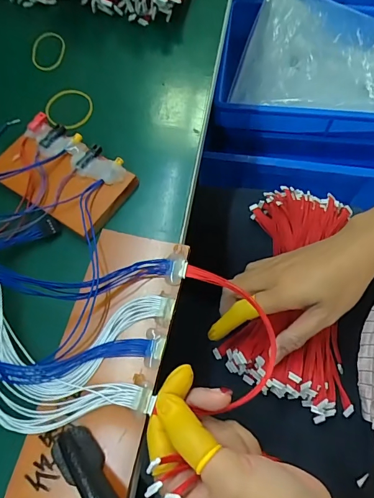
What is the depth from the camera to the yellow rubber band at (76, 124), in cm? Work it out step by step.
Opposite edges: (44, 109), (93, 109)
Real size across the view ~ 4.9 cm
Apparent size = 93 - 44 = 49 px
Focal length ~ 380 px
Depth = focal length * real size / apparent size = 380 * 4.9 / 49 = 38.0 cm
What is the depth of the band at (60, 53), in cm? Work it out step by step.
Opposite edges: (48, 31), (48, 71)
Real size across the view ~ 4.3 cm
Apparent size = 71 - 31 = 40 px
Depth = focal length * real size / apparent size = 380 * 4.3 / 40 = 40.9 cm
